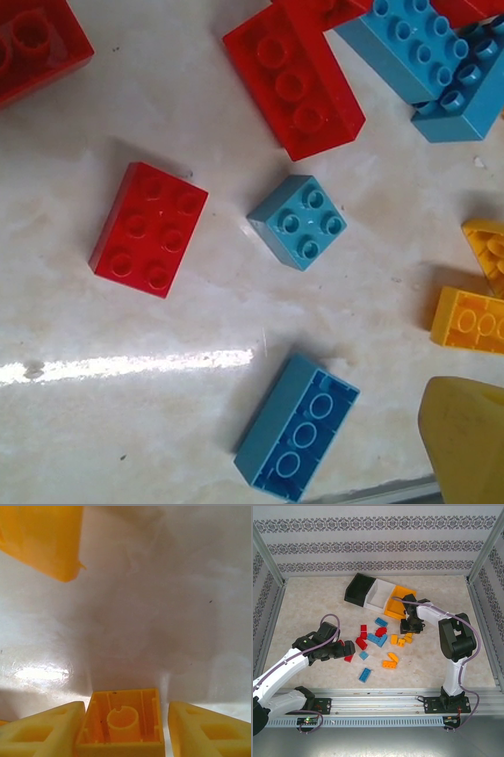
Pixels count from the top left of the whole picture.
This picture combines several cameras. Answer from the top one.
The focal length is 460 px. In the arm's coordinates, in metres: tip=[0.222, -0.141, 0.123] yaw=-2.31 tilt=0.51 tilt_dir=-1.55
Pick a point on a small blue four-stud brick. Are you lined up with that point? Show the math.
Small blue four-stud brick: pixel (297, 221)
Where the gripper would land: (97, 281)
Offset right in the image ≈ 0.083 m
Offset up in the image ≈ 0.026 m
Image right, in the arm's axes = (cos(yaw), sin(yaw)) = (cos(-2.31), sin(-2.31)) = (-0.674, -0.739)
Image up, in the arm's axes = (-sin(yaw), cos(yaw)) = (0.739, -0.674)
Move = offset right × image right + offset up × image up = 0.083 × (-0.674, -0.739) + 0.026 × (0.739, -0.674) = (-0.037, -0.079) m
Target = tip + move = (0.222, -0.141) + (-0.037, -0.079) = (0.185, -0.220) m
Length of the move = √((-0.037)² + (-0.079)²) = 0.087 m
Lined up (within 0.02 m)? 0.087 ≥ 0.02, so no
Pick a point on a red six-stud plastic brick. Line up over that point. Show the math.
Red six-stud plastic brick: pixel (149, 229)
Where the gripper would land: (97, 281)
Offset right in the image ≈ 0.017 m
Offset up in the image ≈ 0.024 m
Image right, in the arm's axes = (cos(yaw), sin(yaw)) = (cos(-2.31), sin(-2.31)) = (-0.674, -0.739)
Image up, in the arm's axes = (-sin(yaw), cos(yaw)) = (0.739, -0.674)
Move = offset right × image right + offset up × image up = 0.017 × (-0.674, -0.739) + 0.024 × (0.739, -0.674) = (0.006, -0.029) m
Target = tip + move = (0.222, -0.141) + (0.006, -0.029) = (0.228, -0.170) m
Length of the move = √(0.006² + (-0.029)²) = 0.030 m
Lined up to begin with (within 0.02 m)? 0.030 ≥ 0.02, so no
